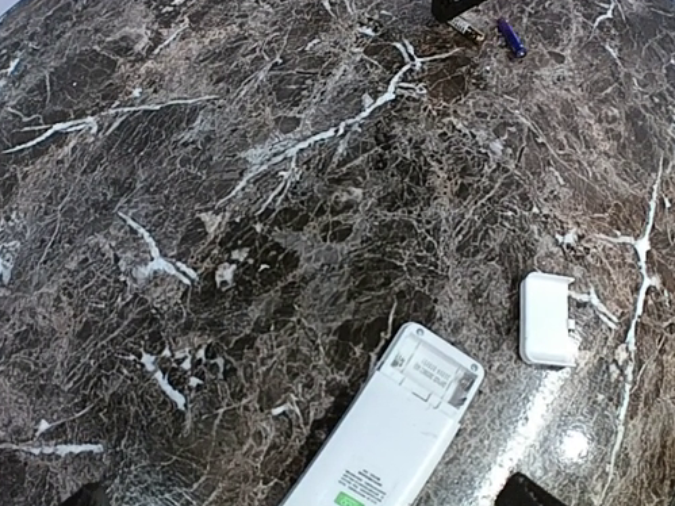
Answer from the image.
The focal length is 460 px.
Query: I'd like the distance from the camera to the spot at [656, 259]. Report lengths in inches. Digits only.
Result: 11.4
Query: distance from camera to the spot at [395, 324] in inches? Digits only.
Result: 10.2
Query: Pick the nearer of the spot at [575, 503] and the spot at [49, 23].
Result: spot at [575, 503]
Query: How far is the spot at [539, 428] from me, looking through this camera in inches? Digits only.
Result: 9.6
